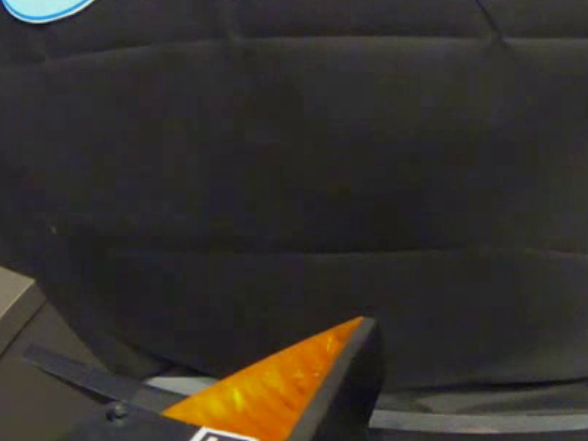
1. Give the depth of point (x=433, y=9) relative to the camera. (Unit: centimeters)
47.7 centimeters
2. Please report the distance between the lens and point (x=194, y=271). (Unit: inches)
33.3 inches
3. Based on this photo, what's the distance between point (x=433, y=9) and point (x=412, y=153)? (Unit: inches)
8.2 inches
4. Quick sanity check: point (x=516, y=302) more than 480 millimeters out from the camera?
yes
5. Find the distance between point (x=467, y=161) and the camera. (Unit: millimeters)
577 millimeters
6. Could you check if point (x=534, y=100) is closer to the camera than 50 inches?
yes
